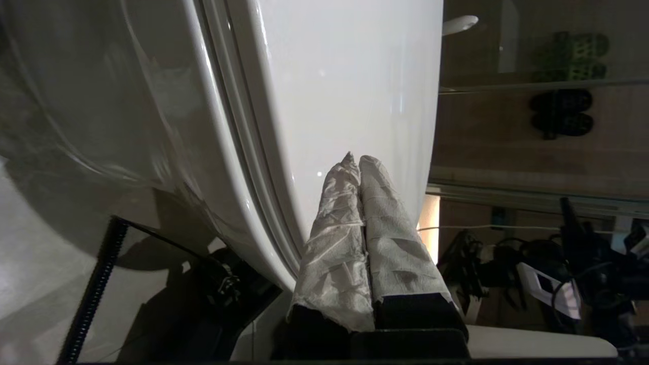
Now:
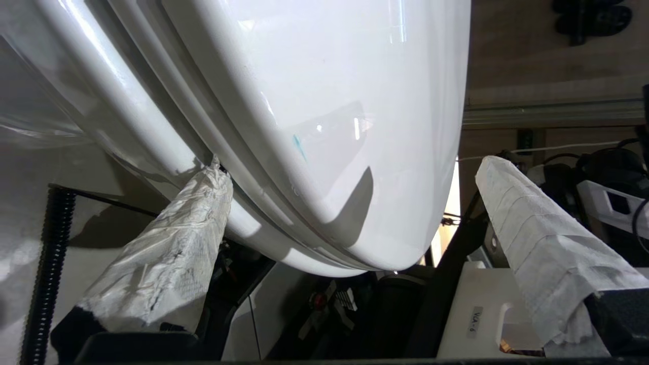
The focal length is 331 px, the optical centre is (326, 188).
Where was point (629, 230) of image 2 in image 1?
[550, 304]
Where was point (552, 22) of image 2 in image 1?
[529, 118]
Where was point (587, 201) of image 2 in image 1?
[523, 279]
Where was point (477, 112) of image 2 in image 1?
[457, 188]
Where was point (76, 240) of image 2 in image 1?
[120, 260]
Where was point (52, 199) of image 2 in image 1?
[112, 227]
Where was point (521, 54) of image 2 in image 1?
[503, 140]
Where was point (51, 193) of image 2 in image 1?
[112, 222]
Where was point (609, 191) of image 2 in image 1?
[538, 273]
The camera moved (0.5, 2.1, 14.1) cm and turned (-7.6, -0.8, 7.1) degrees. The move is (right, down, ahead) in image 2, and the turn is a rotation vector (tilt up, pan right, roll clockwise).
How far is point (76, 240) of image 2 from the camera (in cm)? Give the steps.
Match in image 1: (120, 260)
Lens distortion: small
Without the rotation = (120, 260) rotated by (7.6, 0.8, -7.1) degrees = (139, 238)
Parallax in x = 139 - 76 = 63 px
Pixels from centre = 139 - 326 = -187 px
Depth = (focal length * move right - pixels from centre * move ahead) / parallax = (331 * 0.5 - (-187) * 14.1) / 63 = (165.5 - (-2636.7)) / 63 = 2802.2 / 63 = 44.5 cm
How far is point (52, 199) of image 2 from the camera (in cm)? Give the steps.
Match in image 1: (112, 227)
Lens distortion: small
Without the rotation = (112, 227) rotated by (7.6, 0.8, -7.1) degrees = (125, 208)
Parallax in x = 125 - 52 = 73 px
Pixels from centre = 125 - 326 = -201 px
Depth = (focal length * move right - pixels from centre * move ahead) / parallax = (331 * 0.5 - (-201) * 14.1) / 73 = (165.5 - (-2834.1)) / 73 = 2999.6 / 73 = 41.1 cm
